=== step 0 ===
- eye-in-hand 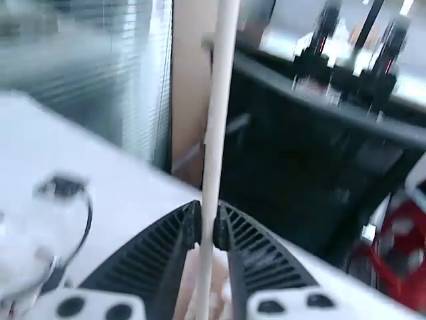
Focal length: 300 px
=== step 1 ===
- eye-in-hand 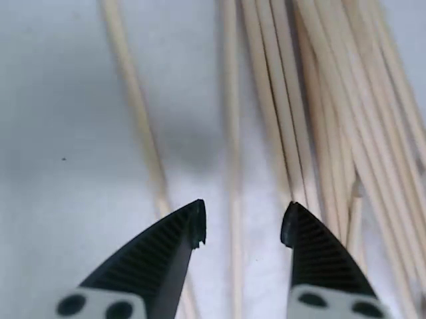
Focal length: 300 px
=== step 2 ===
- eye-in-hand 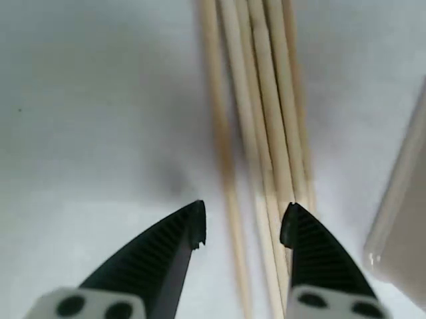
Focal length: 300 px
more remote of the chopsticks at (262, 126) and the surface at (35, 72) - The chopsticks at (262, 126)
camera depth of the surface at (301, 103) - 14.6 cm
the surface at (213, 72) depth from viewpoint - 13.1 cm
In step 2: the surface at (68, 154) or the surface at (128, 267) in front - The surface at (128, 267)
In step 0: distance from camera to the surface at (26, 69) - 76.7 cm
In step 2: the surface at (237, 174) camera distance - 14.7 cm
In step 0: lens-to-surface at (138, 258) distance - 9.2 cm
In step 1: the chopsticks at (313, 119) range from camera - 14.3 cm
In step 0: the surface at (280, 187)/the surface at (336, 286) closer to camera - The surface at (336, 286)
